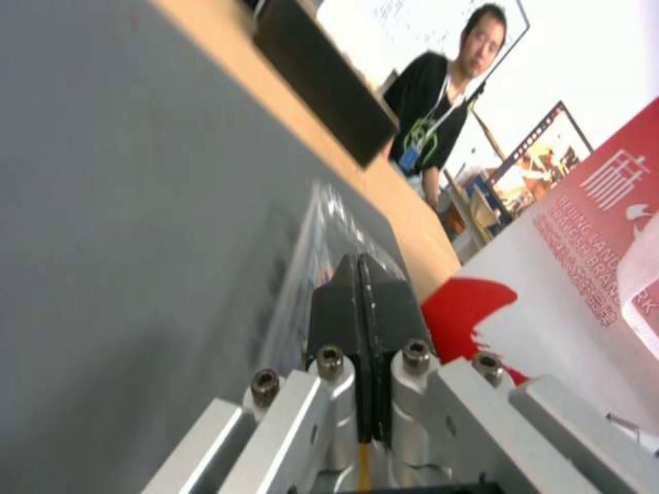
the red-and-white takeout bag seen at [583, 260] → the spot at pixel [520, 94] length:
2.978 m.
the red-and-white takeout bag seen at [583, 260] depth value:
0.276 m.
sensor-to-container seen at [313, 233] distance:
0.300 m.
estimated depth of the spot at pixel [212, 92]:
0.293 m.
